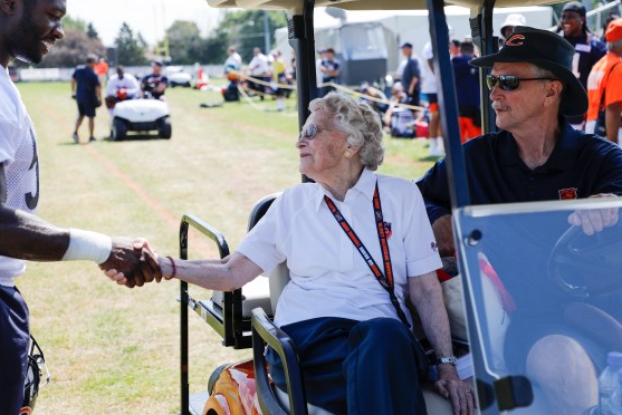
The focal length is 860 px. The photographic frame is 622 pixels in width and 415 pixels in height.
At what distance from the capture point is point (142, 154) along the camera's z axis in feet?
51.6

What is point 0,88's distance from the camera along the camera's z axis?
2.34 meters

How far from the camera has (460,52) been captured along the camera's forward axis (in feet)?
37.2

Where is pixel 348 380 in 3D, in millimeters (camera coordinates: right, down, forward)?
(105, 479, 2372)

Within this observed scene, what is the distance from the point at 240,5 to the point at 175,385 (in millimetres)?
2472

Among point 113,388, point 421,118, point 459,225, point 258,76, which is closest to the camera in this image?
point 459,225

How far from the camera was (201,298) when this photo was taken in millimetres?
6395

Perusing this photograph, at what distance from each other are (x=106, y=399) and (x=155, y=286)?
2.29 meters

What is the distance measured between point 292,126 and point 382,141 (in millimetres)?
16779

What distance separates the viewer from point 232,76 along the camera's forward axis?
93.8ft

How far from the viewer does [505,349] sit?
6.06 ft

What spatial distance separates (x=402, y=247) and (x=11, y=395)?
1.31 meters

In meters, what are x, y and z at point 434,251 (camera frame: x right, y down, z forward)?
(0.42, 0.15, 2.93)

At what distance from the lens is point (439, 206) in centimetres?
329

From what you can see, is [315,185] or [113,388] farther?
[113,388]

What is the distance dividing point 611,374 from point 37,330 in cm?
478

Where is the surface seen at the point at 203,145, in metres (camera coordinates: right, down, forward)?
(-2.12, -1.22, 17.05)

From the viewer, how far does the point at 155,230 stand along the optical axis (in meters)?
9.13

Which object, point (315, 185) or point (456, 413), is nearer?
point (456, 413)

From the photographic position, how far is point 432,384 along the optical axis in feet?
8.62

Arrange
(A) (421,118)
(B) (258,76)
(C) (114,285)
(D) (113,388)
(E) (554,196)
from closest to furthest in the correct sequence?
(E) (554,196)
(D) (113,388)
(C) (114,285)
(A) (421,118)
(B) (258,76)

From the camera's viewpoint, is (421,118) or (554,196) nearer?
(554,196)

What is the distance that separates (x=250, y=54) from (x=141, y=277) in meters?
75.7
